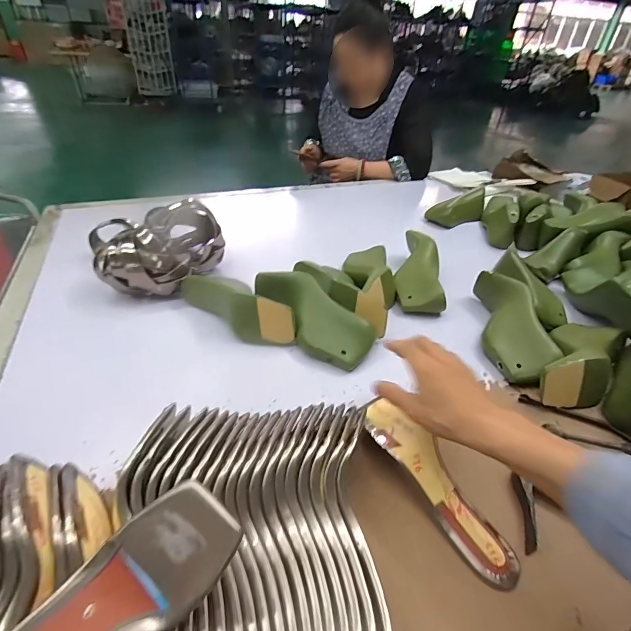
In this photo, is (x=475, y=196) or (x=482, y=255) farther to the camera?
(x=475, y=196)

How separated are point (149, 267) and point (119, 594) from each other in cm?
45.8

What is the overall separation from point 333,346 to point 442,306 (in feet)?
0.756

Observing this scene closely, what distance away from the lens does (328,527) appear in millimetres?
321

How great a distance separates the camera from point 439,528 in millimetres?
359

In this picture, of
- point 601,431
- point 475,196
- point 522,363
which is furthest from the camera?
point 475,196

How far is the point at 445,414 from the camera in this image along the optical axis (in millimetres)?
346

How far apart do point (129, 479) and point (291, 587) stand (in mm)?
165

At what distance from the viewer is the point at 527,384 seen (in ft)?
1.693

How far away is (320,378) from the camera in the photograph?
1.726 ft

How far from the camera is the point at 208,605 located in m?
0.271

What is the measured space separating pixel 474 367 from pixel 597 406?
0.541 feet

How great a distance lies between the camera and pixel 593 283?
0.714 metres

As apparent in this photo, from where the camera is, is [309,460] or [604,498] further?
[309,460]

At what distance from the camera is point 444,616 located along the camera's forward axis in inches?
12.34

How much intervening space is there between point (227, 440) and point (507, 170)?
145.9 centimetres

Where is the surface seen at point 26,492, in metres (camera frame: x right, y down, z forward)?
(-0.232, 0.142, 0.289)

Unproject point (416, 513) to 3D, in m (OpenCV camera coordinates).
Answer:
(0.103, 0.203, 0.370)

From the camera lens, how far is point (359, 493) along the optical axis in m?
0.388

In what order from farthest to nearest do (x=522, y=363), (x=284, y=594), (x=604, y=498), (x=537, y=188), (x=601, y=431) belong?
1. (x=537, y=188)
2. (x=522, y=363)
3. (x=601, y=431)
4. (x=284, y=594)
5. (x=604, y=498)

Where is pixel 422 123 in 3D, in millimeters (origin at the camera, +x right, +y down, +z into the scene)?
(382, -683, 1282)

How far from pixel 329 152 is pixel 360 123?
0.154 m
